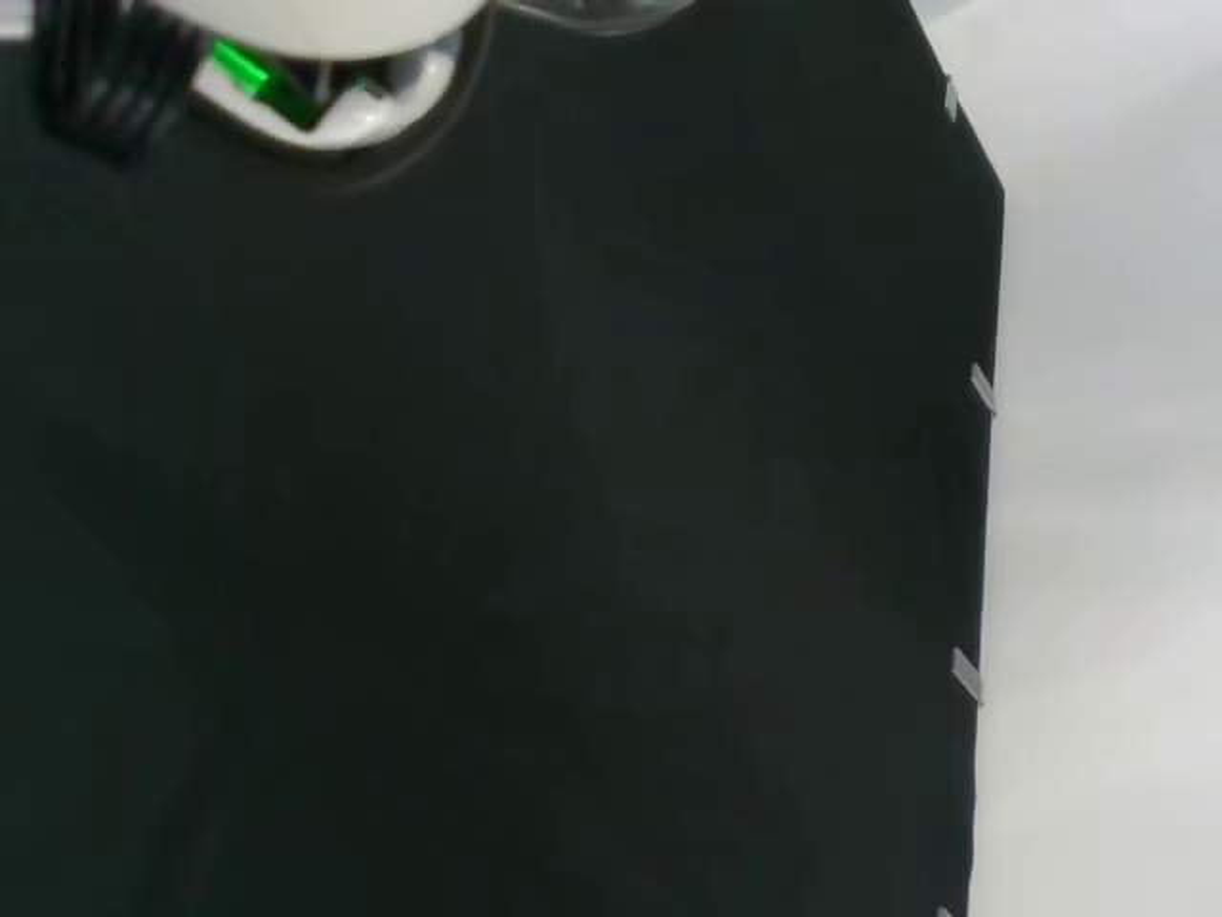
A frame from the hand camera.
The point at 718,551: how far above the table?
0 mm

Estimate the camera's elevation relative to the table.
292 mm

